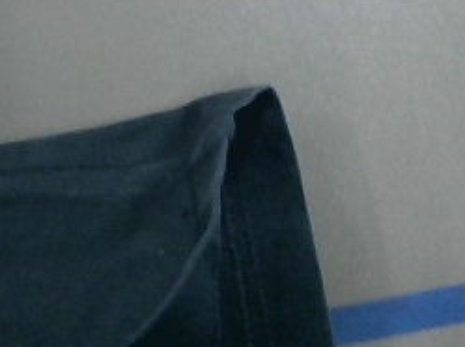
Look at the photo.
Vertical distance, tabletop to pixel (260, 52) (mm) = 0
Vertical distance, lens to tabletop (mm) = 239
